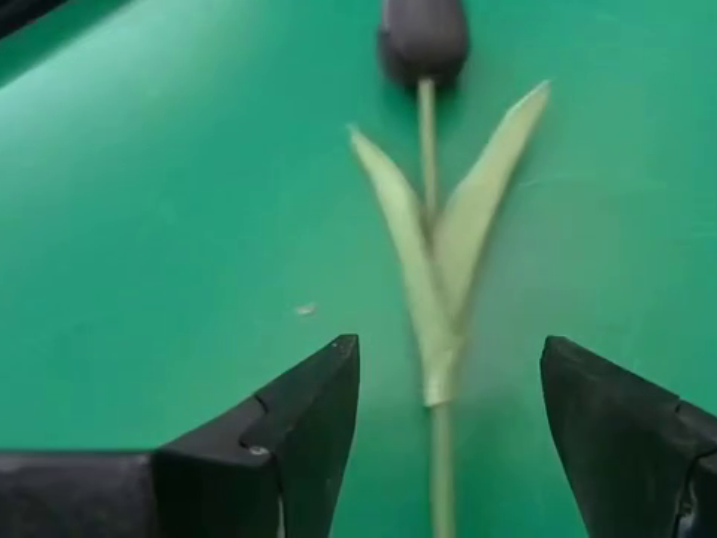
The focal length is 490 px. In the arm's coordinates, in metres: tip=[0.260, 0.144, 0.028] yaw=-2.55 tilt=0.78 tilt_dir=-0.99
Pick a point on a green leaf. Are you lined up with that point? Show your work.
Green leaf: at (462, 229)
Going straight down, the gripper lands at: (442, 389)
Offset right in the picture: about 0.008 m
Offset up in the picture: about 0.049 m
Picture right, in the arm's axes = (cos(yaw), sin(yaw)) = (cos(-2.55), sin(-2.55)) = (-0.830, -0.558)
Picture up, in the arm's axes = (-sin(yaw), cos(yaw)) = (0.558, -0.830)
Move = offset right * picture right + offset up * picture up = 0.008 * (-0.830, -0.558) + 0.049 * (0.558, -0.830) = (0.021, -0.045) m
New position = tip + move = (0.260, 0.144) + (0.021, -0.045) = (0.281, 0.099) m
Distance to move = sqrt(0.021^2 + (-0.045)^2) = 0.050 m
Lined up (within 0.02 m)? 0.050 >= 0.02, so no
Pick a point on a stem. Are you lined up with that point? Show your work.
Stem: at (442, 468)
Going straight down, the gripper lands at: (442, 389)
Offset right in the picture: about 0.000 m
Offset up in the picture: about -0.021 m
Picture right, in the arm's axes = (cos(yaw), sin(yaw)) = (cos(-2.55), sin(-2.55)) = (-0.830, -0.558)
Picture up, in the arm's axes = (-sin(yaw), cos(yaw)) = (0.558, -0.830)
Move = offset right * picture right + offset up * picture up = 0.000 * (-0.830, -0.558) + (-0.021) * (0.558, -0.830) = (-0.012, 0.017) m
New position = tip + move = (0.260, 0.144) + (-0.012, 0.017) = (0.248, 0.161) m
Distance to move = sqrt((-0.012)^2 + 0.017^2) = 0.021 m
Lined up (within 0.02 m)? 0.021 >= 0.02, so no
